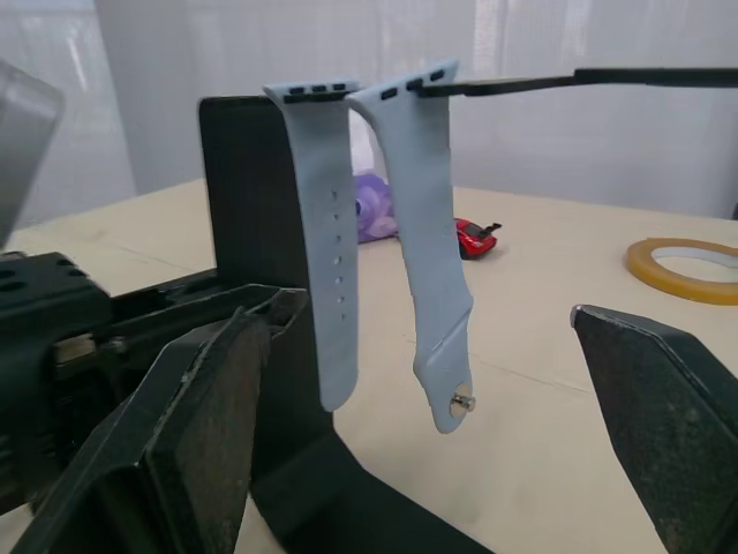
Q: what depth is point [614, 263] at
Report lengths in centimetres.
A: It's roughly 42.7cm from the lens.
Q: what depth is point [716, 453] at
Report lengths in centimetres.
A: It's roughly 6.1cm from the lens.
Q: what depth is point [535, 504] at
Report lengths in centimetres.
A: It's roughly 19.6cm from the lens.
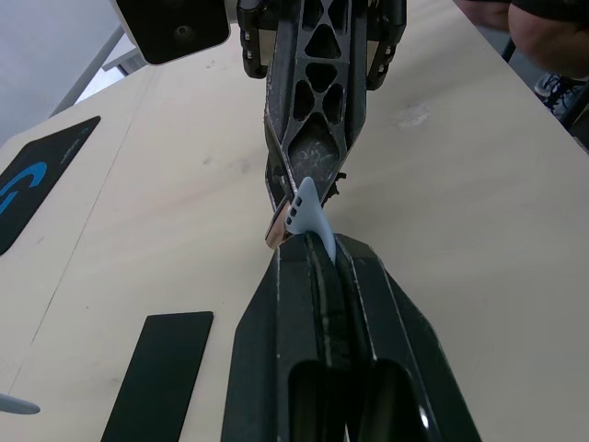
Q: what depth is point [357, 96] at
Report lengths in centimetres.
A: It's roughly 10.9cm from the lens.
Q: what depth is the strap at [309, 213] at
Report lengths in centimetres.
A: It's roughly 8.9cm from the lens.
Q: what depth is point [341, 248] at
Report lengths in centimetres.
A: It's roughly 7.8cm from the lens.
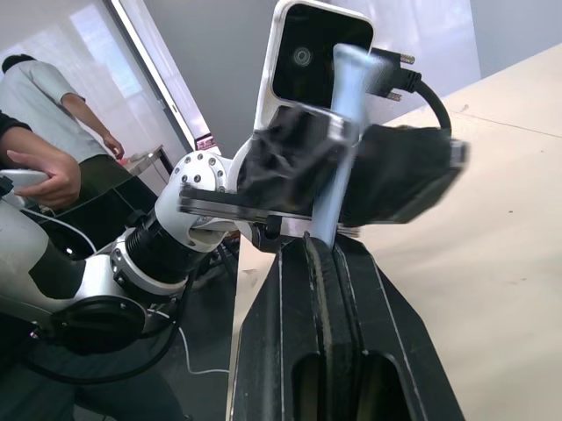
Q: what depth is point [267, 76] at
Report lengths in centimetres.
A: It's roughly 15.8cm from the lens.
Q: what depth is point [392, 291] at
Report lengths in centimetres.
A: It's roughly 6.9cm from the lens.
Q: what depth is point [306, 53] at
Report lengths in centimetres.
A: It's roughly 15.2cm from the lens.
